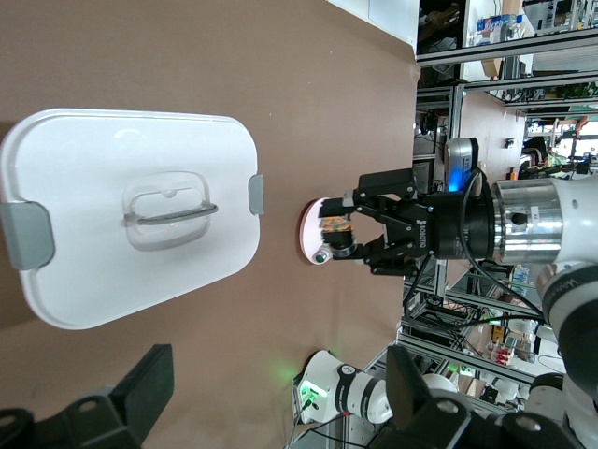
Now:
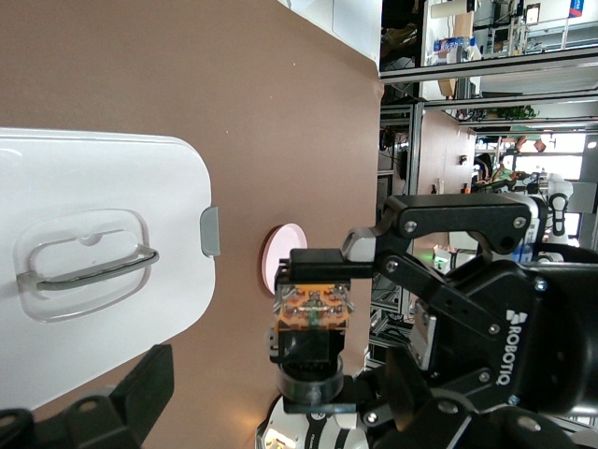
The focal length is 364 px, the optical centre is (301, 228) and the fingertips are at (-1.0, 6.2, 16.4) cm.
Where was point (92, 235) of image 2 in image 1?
[170, 190]
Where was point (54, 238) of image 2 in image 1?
[146, 191]
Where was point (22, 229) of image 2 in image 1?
[127, 182]
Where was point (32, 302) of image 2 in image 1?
[132, 235]
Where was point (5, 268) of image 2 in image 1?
[116, 209]
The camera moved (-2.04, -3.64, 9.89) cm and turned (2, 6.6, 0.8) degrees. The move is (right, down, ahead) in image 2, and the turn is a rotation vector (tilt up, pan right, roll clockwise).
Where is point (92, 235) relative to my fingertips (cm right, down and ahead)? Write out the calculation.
In image 1: (170, 190)
Lens distortion: small
Without the rotation = (170, 190) rotated by (-2, -6.6, -0.8) degrees = (120, 203)
Disparity in y = 203 - 235 = -32 px
Pixels from centre = 203 - 228 = -25 px
Depth = (focal length * move down - pixels from centre * move ahead) / disparity = (364 * (-3.64) - (-25) * 9.89) / (-32) = (-1324.96 - (-247.25)) / (-32) = -1077.71 / (-32) = 33.7 cm
Right of the camera ≈ -19.7 cm
Down from the camera ≈ 0.6 cm
From the fingertips = (right, down, depth) - fingertips = (-19.7, 0.6, 33.7) - (-1.0, 6.2, 16.4) = (-18.7, -5.6, 17.3) cm
Would closing now pinch that exact spot? no
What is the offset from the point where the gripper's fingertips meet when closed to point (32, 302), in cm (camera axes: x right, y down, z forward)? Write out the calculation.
In image 1: (132, 235)
Lens distortion: small
Without the rotation = (132, 235) rotated by (-2, -6.6, -0.8) degrees = (78, 251)
Disparity in y = 251 - 302 = -51 px
Pixels from centre = 251 - 228 = 23 px
Depth = (focal length * move down - pixels from centre * move ahead) / disparity = (364 * (-3.64) - 23 * 9.89) / (-51) = (-1324.96 - 227.47) / (-51) = -1552.43 / (-51) = 30.4 cm
Right of the camera ≈ -22.9 cm
Down from the camera ≈ 6.3 cm
From the fingertips = (right, down, depth) - fingertips = (-22.9, 6.3, 30.4) - (-1.0, 6.2, 16.4) = (-21.9, 0.1, 14.0) cm
Would closing now pinch that exact spot? no
